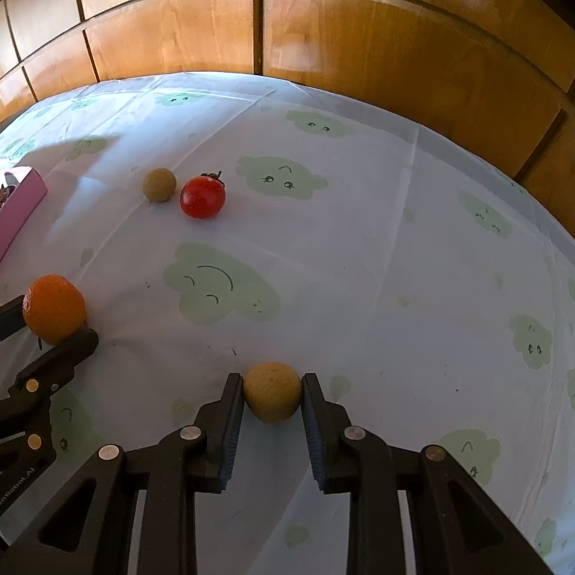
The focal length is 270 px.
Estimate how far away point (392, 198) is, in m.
0.177
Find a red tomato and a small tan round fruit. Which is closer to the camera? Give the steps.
Red tomato: at (202, 198), depth ≈ 14.7 cm
Small tan round fruit: at (271, 386), depth ≈ 10.4 cm
Comparison: 10.4 < 14.7
Closer: small tan round fruit
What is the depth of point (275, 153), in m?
0.189
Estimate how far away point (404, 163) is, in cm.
19.6
